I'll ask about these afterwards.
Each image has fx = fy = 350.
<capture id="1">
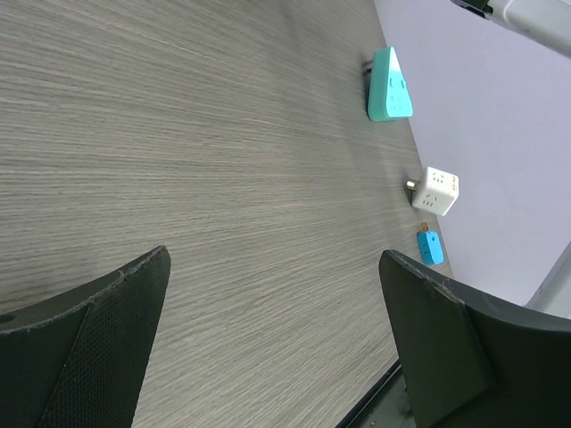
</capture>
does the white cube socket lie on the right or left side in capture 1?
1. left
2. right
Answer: 2. right
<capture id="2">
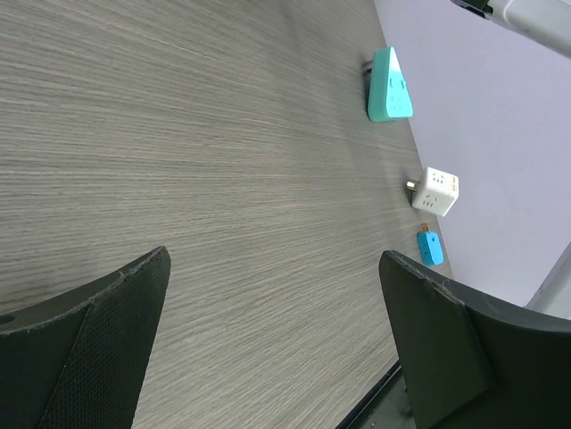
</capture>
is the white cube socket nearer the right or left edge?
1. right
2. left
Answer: 1. right
